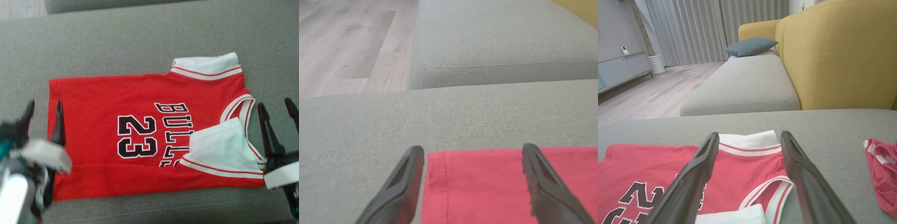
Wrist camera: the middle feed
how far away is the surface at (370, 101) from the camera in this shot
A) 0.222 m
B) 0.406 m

B

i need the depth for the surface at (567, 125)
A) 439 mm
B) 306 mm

B

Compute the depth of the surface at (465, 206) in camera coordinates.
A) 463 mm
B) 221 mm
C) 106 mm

B

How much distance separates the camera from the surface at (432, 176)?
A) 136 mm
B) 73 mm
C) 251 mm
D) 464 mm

C

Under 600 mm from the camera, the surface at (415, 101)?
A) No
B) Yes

B

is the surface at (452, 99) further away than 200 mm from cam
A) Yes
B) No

A

